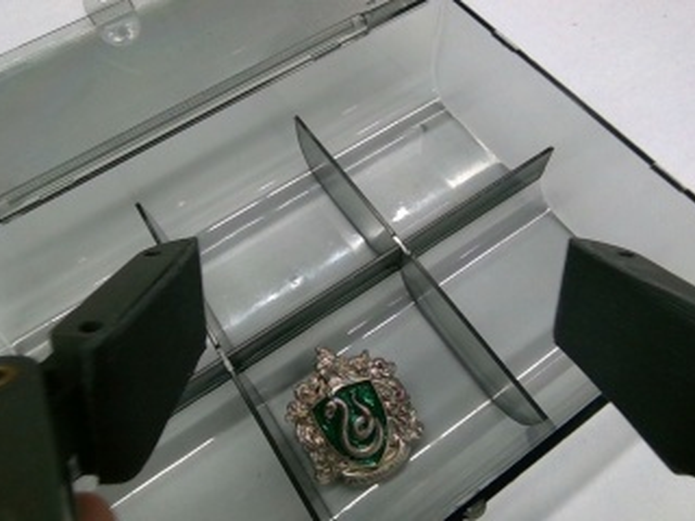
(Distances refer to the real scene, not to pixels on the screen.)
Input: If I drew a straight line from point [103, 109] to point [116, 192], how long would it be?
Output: 5.4 centimetres
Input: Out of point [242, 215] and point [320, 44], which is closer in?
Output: Point [320, 44]
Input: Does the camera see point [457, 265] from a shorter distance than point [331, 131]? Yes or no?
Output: Yes
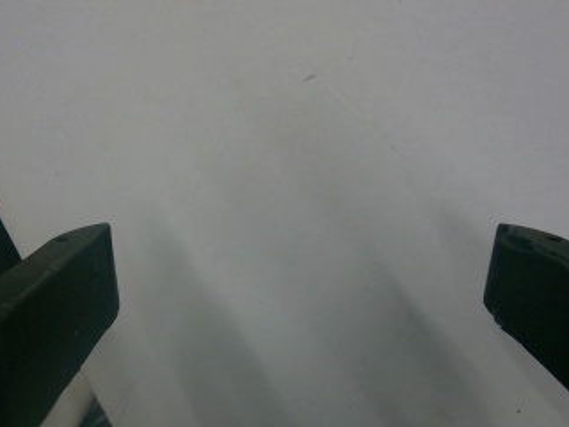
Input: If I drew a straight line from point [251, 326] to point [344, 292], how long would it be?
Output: 3.0 centimetres
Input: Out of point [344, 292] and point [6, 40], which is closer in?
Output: Point [344, 292]
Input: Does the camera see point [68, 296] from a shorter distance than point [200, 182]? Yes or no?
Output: Yes
